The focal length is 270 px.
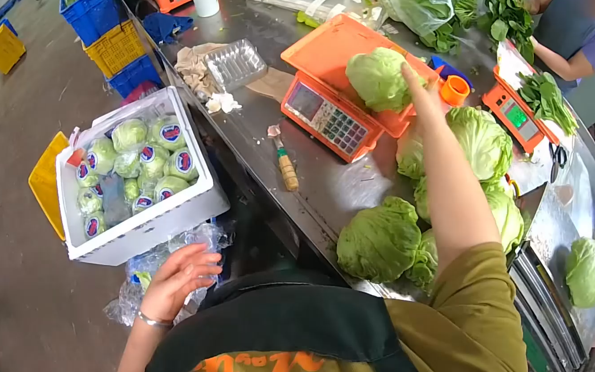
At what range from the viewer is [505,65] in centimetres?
58.8

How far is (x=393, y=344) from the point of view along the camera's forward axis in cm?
21.8

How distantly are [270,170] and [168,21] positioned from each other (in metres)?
0.613

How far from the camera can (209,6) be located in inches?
28.19

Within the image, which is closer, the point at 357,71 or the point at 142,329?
the point at 142,329

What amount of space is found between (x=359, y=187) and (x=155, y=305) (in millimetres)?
454

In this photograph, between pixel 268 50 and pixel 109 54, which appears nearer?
pixel 268 50

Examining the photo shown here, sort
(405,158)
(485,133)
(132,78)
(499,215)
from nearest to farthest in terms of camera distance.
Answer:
(499,215)
(485,133)
(405,158)
(132,78)

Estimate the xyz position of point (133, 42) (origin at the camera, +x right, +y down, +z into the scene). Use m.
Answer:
(-0.945, -0.822, 1.208)

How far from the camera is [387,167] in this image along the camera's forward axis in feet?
1.947

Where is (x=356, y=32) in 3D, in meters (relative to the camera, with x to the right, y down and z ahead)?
(0.147, -0.371, 0.581)

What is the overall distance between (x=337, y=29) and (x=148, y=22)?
59.9cm

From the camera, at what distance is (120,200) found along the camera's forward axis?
2.825 feet

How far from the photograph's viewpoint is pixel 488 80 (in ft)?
2.343

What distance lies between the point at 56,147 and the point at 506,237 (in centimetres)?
191.6

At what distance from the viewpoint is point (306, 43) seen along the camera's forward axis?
0.555 metres

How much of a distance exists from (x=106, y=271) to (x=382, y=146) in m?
1.721

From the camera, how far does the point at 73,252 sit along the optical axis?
0.661 meters

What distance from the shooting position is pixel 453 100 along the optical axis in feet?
2.105

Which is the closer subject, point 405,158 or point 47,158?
point 405,158

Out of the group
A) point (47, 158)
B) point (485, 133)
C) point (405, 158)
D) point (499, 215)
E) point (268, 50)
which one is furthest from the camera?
point (47, 158)

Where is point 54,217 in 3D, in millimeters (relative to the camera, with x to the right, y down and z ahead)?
(-1447, 213, 1144)

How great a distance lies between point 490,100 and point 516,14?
1.121 feet
